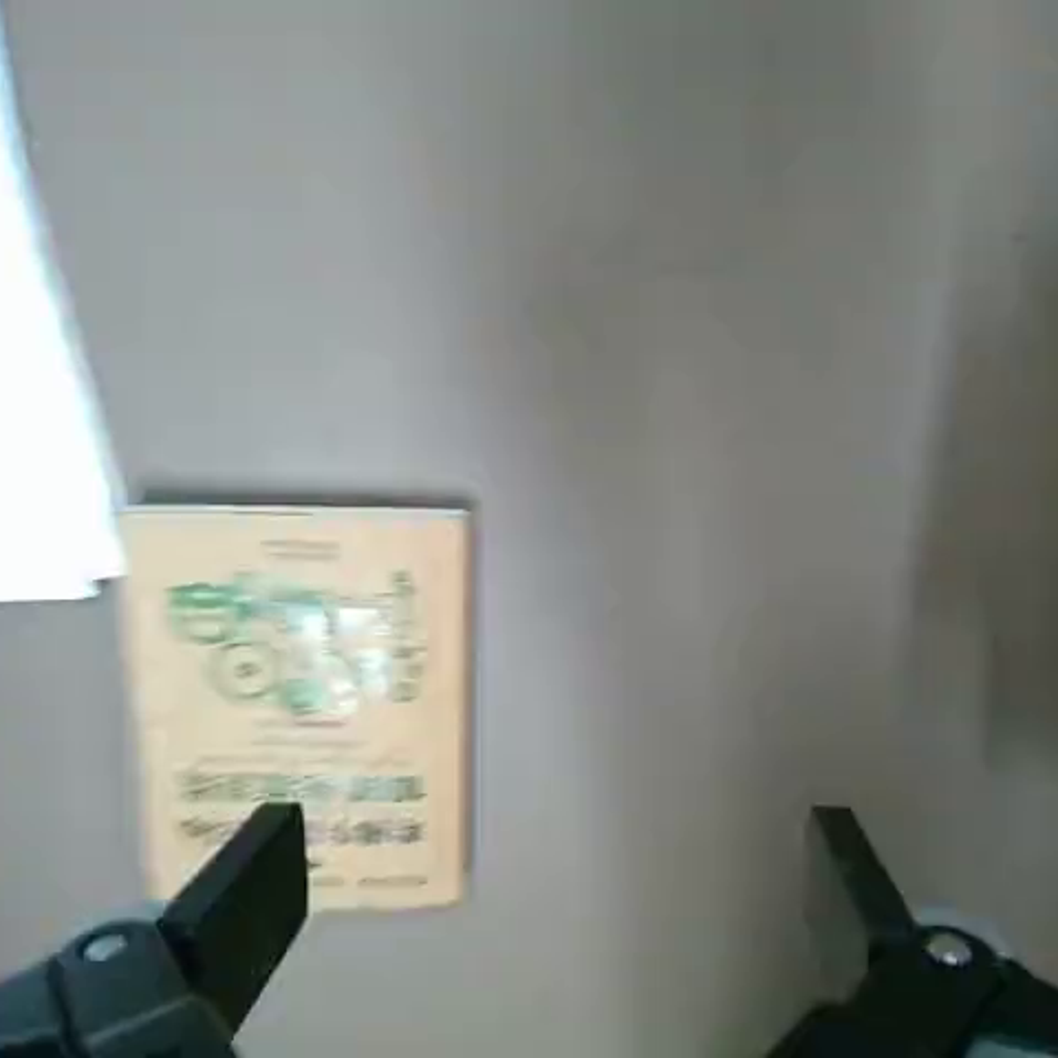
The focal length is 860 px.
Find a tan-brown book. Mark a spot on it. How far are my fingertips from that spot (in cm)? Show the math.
Where the fingertips would meet: pixel (562, 818), depth ≈ 15.6 cm
Tan-brown book: pixel (298, 706), depth ≈ 45.7 cm
Ahead = object depth − fingertip depth = 45.7 − 15.6 = 30.1 cm
Right of the fingertips ≈ -15.7 cm
Down from the fingertips ≈ 3.8 cm
Straight-line distance = √(ahead² + right² + down²) = √(30.1² + (-15.7)² + 3.8²) = 34.2 cm
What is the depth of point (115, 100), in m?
0.38
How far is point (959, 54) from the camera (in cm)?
42.2
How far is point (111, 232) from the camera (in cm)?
39.8
